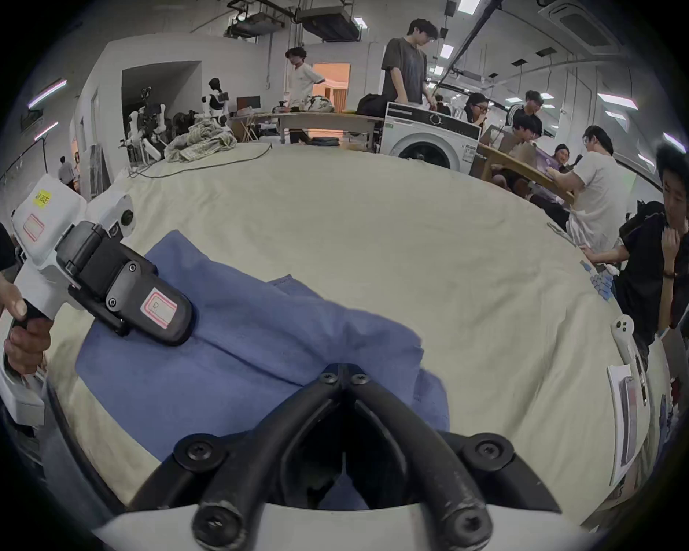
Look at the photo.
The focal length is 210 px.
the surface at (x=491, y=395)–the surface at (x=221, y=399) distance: 20.4 centimeters.
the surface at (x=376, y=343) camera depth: 12.8 centimeters.
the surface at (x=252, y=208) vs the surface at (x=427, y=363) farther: The surface at (x=252, y=208).
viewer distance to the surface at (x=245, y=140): 351.6 centimeters.
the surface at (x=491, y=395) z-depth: 12.4 centimeters.
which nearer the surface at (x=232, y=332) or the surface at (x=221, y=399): The surface at (x=221, y=399).
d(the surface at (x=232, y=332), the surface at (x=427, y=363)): 14.9 centimeters.
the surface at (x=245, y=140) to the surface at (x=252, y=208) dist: 468.8 centimeters.
